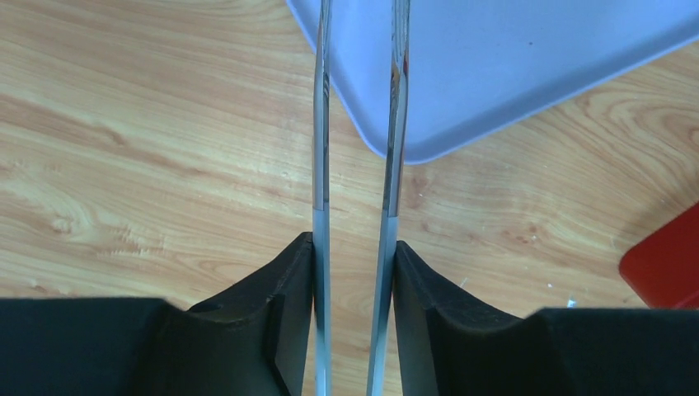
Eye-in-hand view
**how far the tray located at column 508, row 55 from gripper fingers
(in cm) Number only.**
14.4

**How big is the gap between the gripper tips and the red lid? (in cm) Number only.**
22.5

